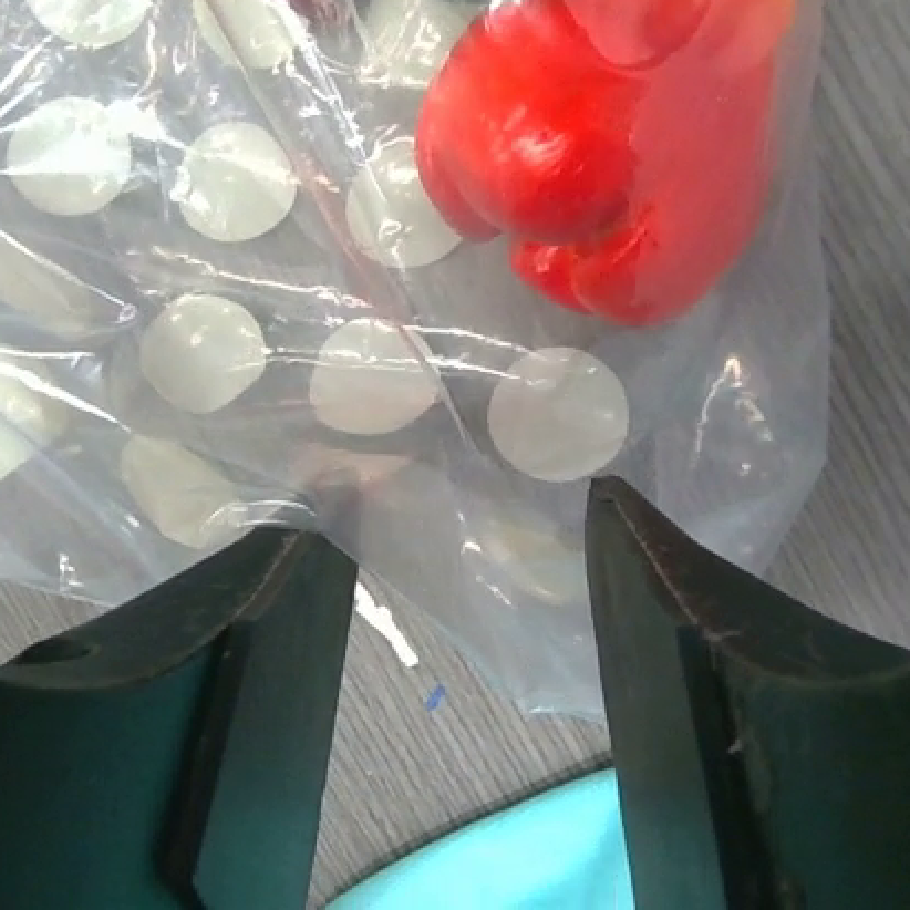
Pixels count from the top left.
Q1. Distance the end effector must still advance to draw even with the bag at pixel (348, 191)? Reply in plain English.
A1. Along the gripper's pointing direction, the bag at pixel (348, 191) lies ahead of the fingertips by 80 mm.

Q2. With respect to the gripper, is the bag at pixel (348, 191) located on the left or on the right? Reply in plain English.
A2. In this image, the bag at pixel (348, 191) sits on the gripper's left.

